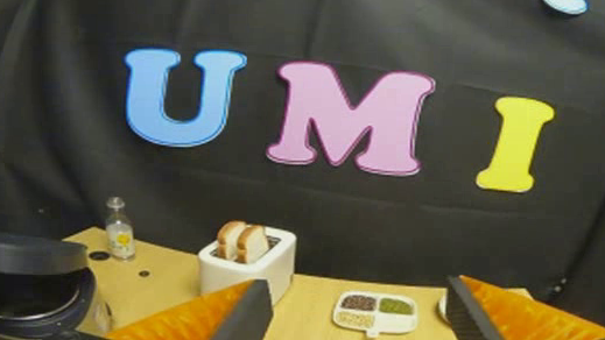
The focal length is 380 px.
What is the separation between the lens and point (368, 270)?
0.915 m

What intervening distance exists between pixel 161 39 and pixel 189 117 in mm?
253

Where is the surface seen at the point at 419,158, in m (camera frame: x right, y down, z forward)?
(0.274, -0.028, 0.839)

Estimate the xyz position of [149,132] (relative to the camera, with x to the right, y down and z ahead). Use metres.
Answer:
(-0.413, -0.107, 0.931)

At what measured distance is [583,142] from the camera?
765mm

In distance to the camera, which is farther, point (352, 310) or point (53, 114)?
point (53, 114)

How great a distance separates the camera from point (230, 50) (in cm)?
86.2

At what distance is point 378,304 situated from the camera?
74.6 centimetres

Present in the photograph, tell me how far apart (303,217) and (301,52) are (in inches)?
17.86

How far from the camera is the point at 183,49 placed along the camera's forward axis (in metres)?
0.877

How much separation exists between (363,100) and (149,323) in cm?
78.6

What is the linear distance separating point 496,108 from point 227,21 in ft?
2.327

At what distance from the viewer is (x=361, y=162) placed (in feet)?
2.829

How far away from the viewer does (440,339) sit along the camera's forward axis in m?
0.622

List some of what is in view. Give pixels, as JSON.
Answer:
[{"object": "rice cooker", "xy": [21, 298]}]

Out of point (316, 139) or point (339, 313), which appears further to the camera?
point (316, 139)

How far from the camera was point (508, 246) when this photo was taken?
2.780ft
